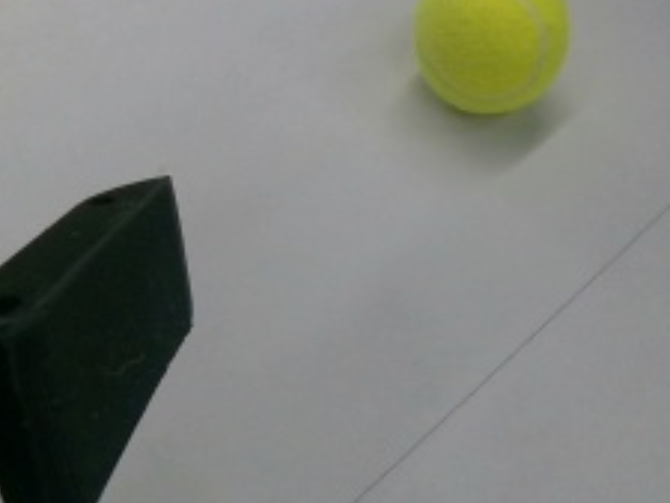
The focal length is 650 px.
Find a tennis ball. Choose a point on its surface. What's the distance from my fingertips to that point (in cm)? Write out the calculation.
Where the fingertips would meet: pixel (448, 240), depth ≈ 10.8 cm
Tennis ball: pixel (492, 13), depth ≈ 24.8 cm
Forward = object depth - fingertip depth = 24.8 - 10.8 = 14.0 cm
Right of the fingertips ≈ 2.3 cm
Down from the fingertips ≈ -9.4 cm
Straight-line distance = √(forward² + right² + down²) = √(14.0² + 2.3² + (-9.4)²) = 17.0 cm
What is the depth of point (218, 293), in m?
0.24
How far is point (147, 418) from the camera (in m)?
0.21
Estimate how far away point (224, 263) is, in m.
0.24
